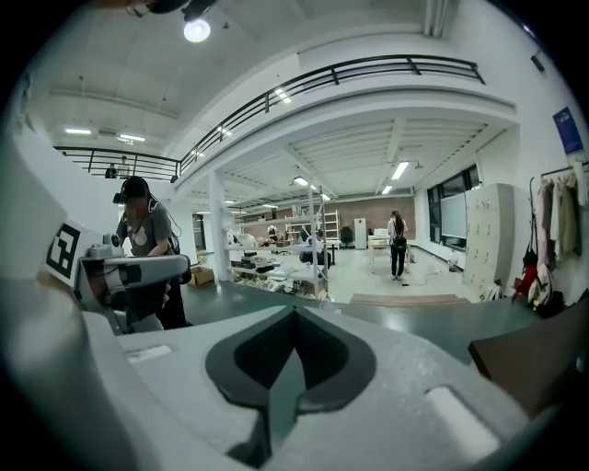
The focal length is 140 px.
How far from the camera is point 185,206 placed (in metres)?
4.807

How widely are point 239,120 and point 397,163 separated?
402.1 centimetres

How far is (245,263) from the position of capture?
2651 millimetres

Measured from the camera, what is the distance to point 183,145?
10.493 feet

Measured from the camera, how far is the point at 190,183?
3006 mm

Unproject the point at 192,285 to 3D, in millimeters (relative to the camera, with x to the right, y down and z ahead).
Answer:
(-2056, 974, 2331)

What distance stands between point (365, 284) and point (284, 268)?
182.1cm

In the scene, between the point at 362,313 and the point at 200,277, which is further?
the point at 200,277

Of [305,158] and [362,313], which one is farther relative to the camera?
[305,158]

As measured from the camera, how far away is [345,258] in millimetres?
5071

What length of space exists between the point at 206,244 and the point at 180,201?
2520 mm

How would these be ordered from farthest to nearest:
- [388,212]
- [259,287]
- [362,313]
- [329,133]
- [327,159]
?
[388,212]
[327,159]
[259,287]
[329,133]
[362,313]

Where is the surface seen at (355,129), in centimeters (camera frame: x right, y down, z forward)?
(102.2, -184.3, 192.6)

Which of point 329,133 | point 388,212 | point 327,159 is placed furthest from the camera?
point 388,212

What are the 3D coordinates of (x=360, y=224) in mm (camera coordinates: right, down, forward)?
(2946, -591, 6027)

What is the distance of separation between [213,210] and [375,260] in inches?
194.48

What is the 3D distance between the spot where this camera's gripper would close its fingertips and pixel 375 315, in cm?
167.8

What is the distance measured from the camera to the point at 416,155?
8.059 ft

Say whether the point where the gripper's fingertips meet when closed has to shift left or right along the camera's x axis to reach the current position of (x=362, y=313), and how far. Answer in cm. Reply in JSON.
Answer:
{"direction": "right", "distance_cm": 75.6}

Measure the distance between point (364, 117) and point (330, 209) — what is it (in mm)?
5333

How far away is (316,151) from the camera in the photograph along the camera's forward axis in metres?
2.700

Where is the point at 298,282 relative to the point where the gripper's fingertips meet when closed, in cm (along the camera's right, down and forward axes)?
(5.7, 77.8, 233.8)

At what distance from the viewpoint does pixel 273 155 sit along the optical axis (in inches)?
108.91

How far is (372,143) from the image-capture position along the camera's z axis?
7.508ft

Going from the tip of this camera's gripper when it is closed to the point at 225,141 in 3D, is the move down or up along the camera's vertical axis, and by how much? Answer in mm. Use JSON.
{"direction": "up", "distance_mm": 1840}

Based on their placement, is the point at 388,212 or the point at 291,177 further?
the point at 388,212

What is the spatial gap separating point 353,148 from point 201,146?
388.1 cm
